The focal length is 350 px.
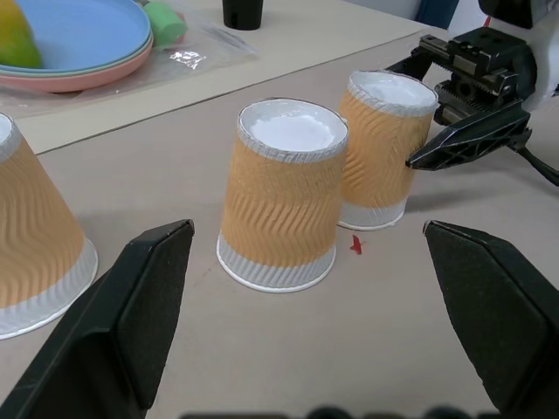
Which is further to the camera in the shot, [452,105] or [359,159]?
[452,105]

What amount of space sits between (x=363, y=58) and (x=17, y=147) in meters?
0.46

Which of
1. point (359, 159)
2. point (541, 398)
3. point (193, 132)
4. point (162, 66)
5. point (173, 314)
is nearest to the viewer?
point (541, 398)

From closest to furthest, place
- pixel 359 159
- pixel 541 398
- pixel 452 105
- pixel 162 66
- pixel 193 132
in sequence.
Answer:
pixel 541 398 < pixel 359 159 < pixel 452 105 < pixel 193 132 < pixel 162 66

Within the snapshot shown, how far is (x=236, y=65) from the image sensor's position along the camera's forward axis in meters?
0.43

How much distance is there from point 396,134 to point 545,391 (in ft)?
0.54

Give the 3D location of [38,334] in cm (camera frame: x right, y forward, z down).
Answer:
(-11.5, 16.3, 5.9)

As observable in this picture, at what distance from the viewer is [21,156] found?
0.15m

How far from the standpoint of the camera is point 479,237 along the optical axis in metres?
0.08

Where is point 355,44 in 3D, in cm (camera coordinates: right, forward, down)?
(12.2, 54.5, -26.7)

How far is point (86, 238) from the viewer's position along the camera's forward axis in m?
0.21

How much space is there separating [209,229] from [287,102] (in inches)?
3.83

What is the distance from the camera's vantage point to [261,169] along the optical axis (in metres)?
0.16

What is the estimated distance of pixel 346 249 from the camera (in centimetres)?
22.3

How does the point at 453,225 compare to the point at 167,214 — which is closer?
the point at 453,225

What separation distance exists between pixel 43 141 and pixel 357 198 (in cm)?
25.4

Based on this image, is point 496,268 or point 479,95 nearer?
point 496,268

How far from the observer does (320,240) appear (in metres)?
0.19

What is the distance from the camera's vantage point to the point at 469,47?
229 millimetres

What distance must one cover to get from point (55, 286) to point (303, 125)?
0.492 ft

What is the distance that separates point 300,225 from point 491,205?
0.586ft

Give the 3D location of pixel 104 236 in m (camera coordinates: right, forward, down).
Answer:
(-0.108, 0.214, 0.016)

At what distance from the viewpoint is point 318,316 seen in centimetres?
18.6
